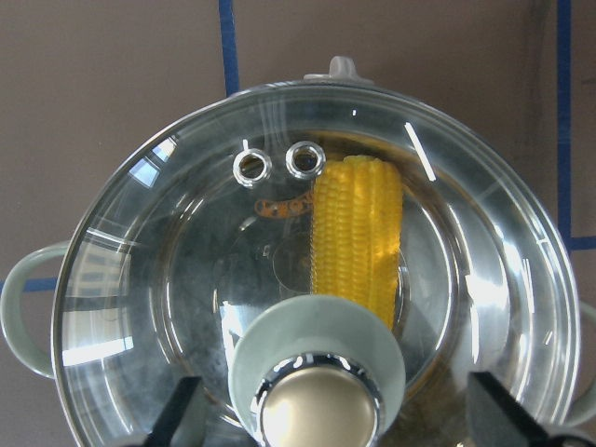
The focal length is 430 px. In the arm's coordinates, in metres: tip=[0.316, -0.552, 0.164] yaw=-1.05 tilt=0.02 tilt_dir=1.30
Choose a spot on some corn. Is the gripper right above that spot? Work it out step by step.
Corn: at (357, 199)
Spot straight below the gripper: (332, 382)
Gap right in the image ≈ 0.018 m
Gap up in the image ≈ 0.066 m
Image right, in the arm's axes = (cos(yaw), sin(yaw)) = (cos(-1.05), sin(-1.05)) = (0.498, -0.867)
Image up, in the arm's axes = (-sin(yaw), cos(yaw)) = (0.867, 0.498)
Move = gap right · image right + gap up · image up = 0.018 · (0.498, -0.867) + 0.066 · (0.867, 0.498) = (0.066, 0.017) m
New position = tip + move = (0.316, -0.552) + (0.066, 0.017) = (0.382, -0.535) m
Length of the move = √(0.066² + 0.017²) = 0.068 m
Lined up (within 0.02 m)? 0.068 ≥ 0.02, so no
